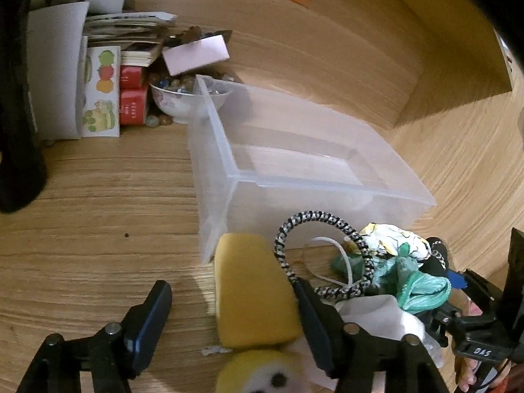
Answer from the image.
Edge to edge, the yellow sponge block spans 3.9 cm.
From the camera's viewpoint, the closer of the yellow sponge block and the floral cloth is the yellow sponge block.
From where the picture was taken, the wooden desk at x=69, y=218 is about 14.2 cm away.
